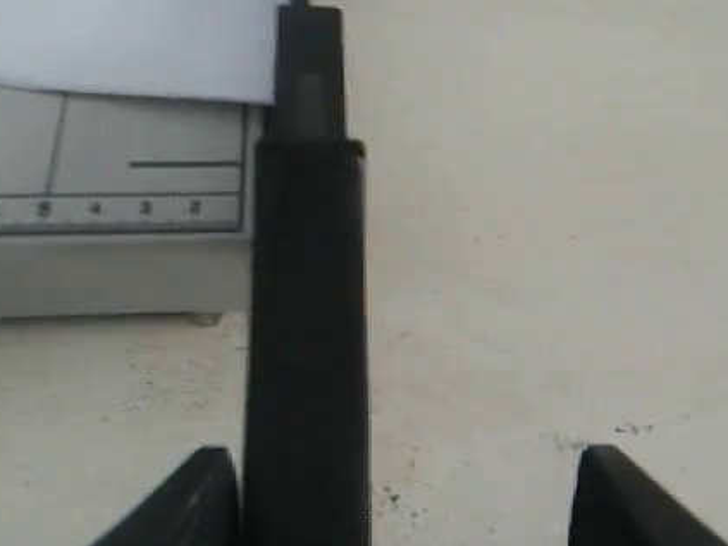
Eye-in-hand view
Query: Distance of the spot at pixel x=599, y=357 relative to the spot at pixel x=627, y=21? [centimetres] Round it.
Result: Approximately 12 centimetres.
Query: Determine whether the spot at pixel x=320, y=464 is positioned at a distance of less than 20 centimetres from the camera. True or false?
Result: true
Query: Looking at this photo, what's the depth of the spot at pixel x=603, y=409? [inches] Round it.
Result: Depth: 8 inches.
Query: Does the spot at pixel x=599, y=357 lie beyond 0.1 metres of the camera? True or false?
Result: true
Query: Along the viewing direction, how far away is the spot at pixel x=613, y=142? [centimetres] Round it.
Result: The camera is 24 centimetres from the spot at pixel x=613, y=142.
